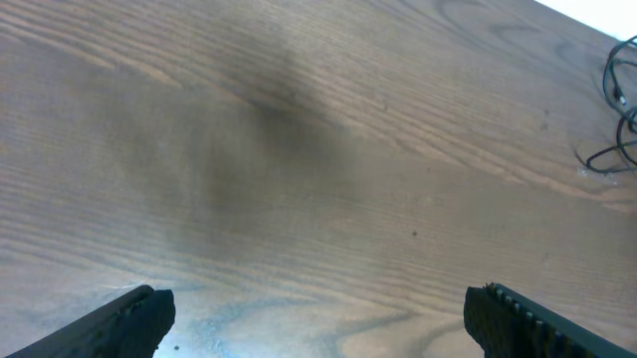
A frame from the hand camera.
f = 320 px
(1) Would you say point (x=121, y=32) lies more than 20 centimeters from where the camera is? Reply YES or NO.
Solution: YES.
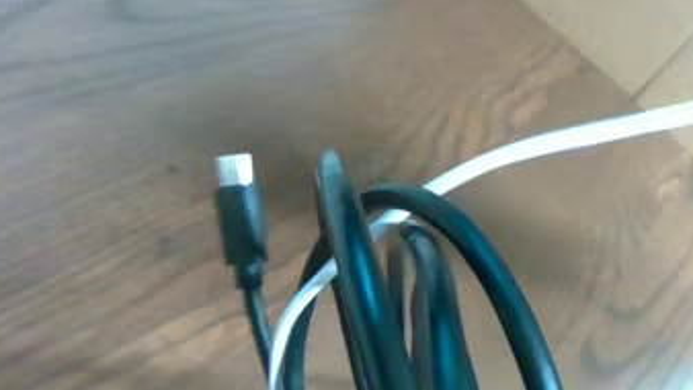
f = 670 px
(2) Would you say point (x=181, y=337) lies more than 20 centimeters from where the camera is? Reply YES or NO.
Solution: YES.
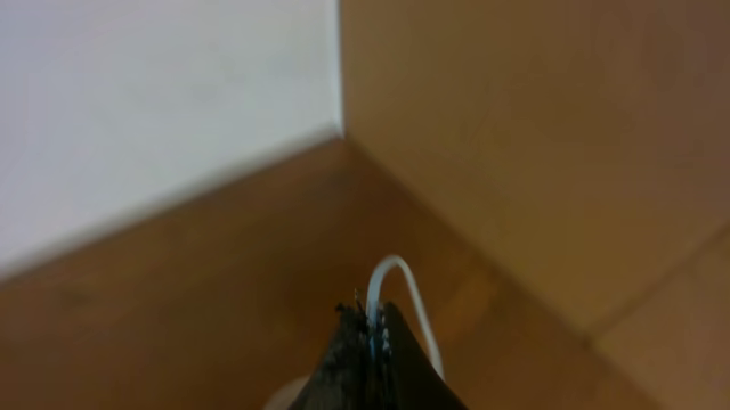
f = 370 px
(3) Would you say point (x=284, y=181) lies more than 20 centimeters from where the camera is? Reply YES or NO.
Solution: YES.
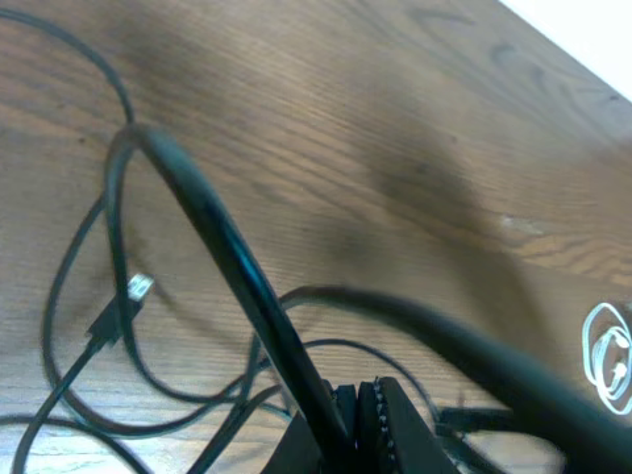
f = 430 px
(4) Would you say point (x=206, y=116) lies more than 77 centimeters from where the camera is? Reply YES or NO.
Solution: NO.
